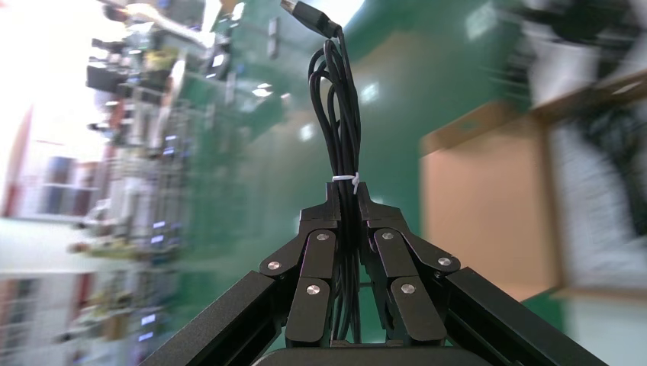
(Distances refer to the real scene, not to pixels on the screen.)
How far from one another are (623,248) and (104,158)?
465.4cm

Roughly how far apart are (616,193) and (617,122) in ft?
0.275

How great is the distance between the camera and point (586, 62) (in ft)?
1.442

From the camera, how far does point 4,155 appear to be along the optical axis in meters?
3.591

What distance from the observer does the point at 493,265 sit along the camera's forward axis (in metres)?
0.451

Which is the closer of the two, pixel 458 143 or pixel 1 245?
pixel 458 143

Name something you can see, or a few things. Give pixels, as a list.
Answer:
- white tie (355,179)
- USB plug (304,13)

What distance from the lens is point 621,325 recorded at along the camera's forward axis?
36.2cm

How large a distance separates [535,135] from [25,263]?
16.222 feet

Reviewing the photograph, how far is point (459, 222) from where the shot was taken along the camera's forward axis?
0.507m

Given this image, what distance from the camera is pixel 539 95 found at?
0.483 meters

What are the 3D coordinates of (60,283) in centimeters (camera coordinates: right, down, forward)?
(-302.8, 110.6, 377.4)

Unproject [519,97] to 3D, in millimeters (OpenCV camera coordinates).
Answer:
(302, -139, 511)

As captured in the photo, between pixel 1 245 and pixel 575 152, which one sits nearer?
pixel 575 152

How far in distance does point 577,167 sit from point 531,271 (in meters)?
0.145

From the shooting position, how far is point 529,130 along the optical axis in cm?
45.2

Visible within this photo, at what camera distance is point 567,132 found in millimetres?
431

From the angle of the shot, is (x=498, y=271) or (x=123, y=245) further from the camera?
(x=123, y=245)
